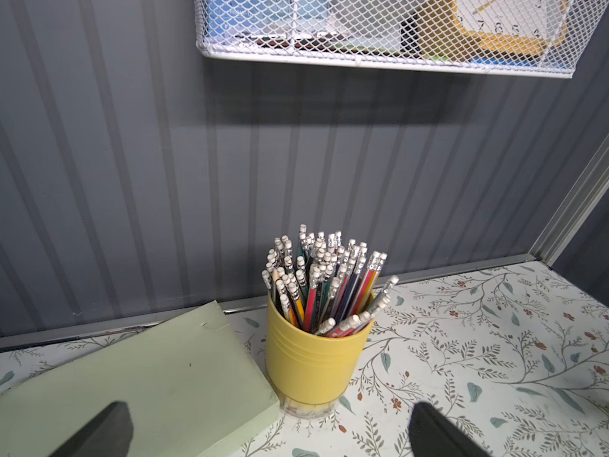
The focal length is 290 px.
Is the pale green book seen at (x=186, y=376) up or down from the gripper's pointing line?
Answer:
down
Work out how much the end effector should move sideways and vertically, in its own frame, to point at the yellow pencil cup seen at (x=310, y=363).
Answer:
right by 1.7 inches; down by 5.5 inches
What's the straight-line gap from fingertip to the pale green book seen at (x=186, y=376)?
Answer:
about 11.7 inches
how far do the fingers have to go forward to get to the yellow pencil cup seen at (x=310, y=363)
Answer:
about 5.9 inches
